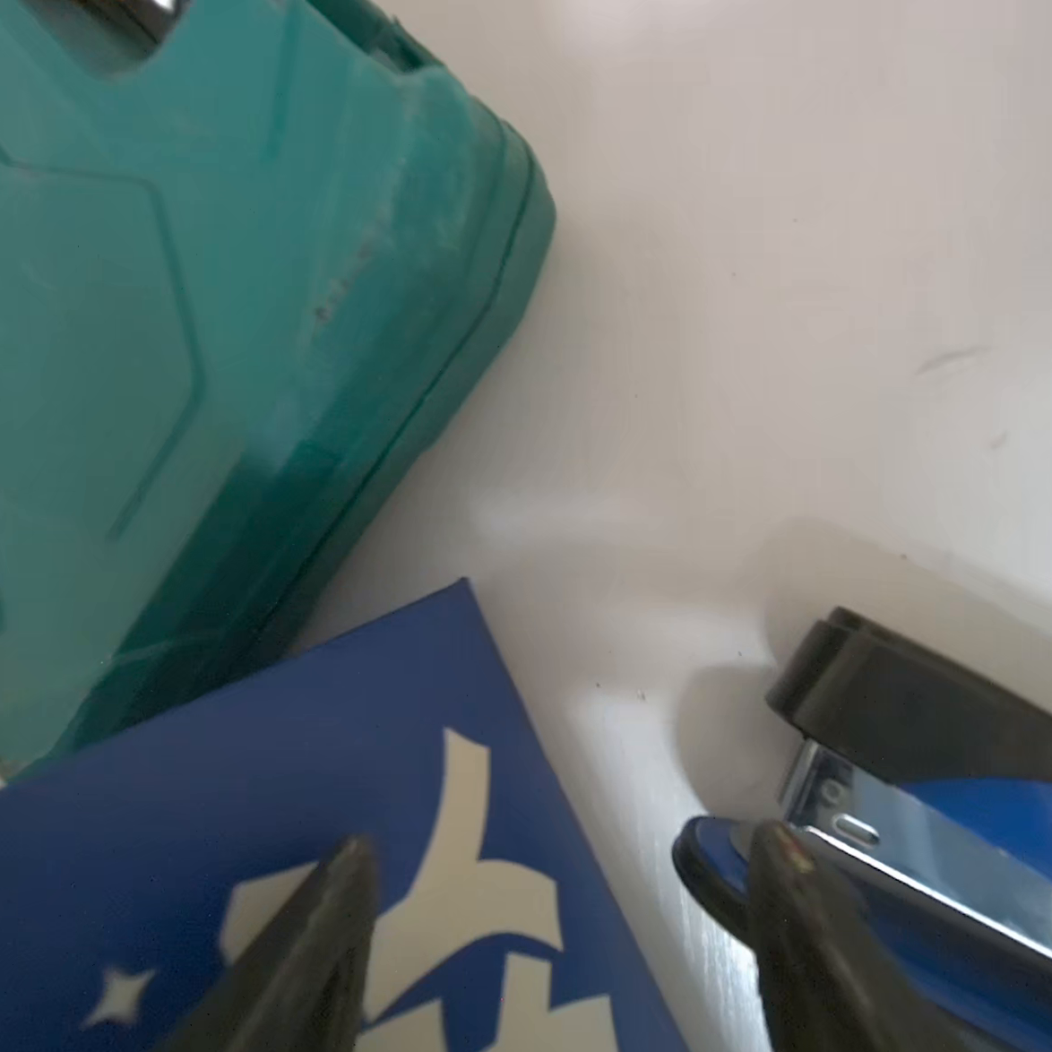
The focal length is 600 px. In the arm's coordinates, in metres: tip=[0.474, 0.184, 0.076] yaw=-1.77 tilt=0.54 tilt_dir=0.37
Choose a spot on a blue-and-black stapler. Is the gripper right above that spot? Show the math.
Blue-and-black stapler: pixel (1025, 857)
Where the gripper would land: (623, 738)
Error right in the image ≈ 0.075 m
Error up in the image ≈ -0.001 m
Image right, in the arm's axes = (cos(yaw), sin(yaw)) = (cos(-1.77), sin(-1.77)) = (-0.198, -0.980)
Image up, in the arm's axes = (-sin(yaw), cos(yaw)) = (0.980, -0.198)
Move = error right × image right + error up × image up = 0.075 × (-0.198, -0.980) + (-0.001) × (0.980, -0.198) = (-0.016, -0.073) m
New position = tip + move = (0.474, 0.184) + (-0.016, -0.073) = (0.458, 0.111) m
Distance to move = √((-0.016)² + (-0.073)²) = 0.075 m
Lined up (within 0.02 m)? 0.075 ≥ 0.02, so no
